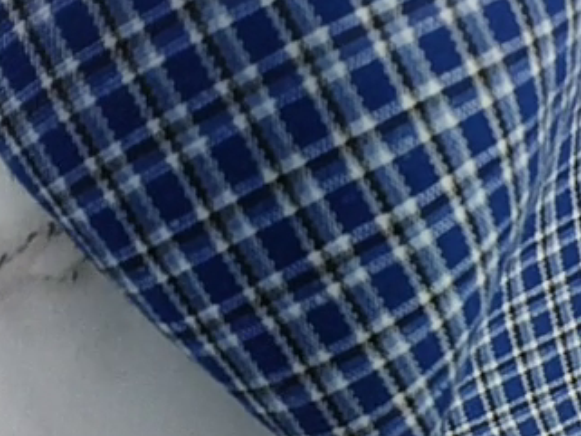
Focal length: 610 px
> So how far is pixel (x=373, y=259) from pixel (x=315, y=116)? Use mm. No need to be exact. Return JSON.
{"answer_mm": 17}
> Give me the depth of pixel (x=315, y=116). Use mm. No need to be exact. Return JSON.
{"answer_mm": 61}
> Compute the depth of pixel (x=487, y=375) in camera coordinates. Use mm. No need to be exact. Return JSON.
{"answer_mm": 86}
> what is distance of pixel (x=460, y=160) to the camera
Use mm. No need to be exact. Return JSON.
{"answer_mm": 63}
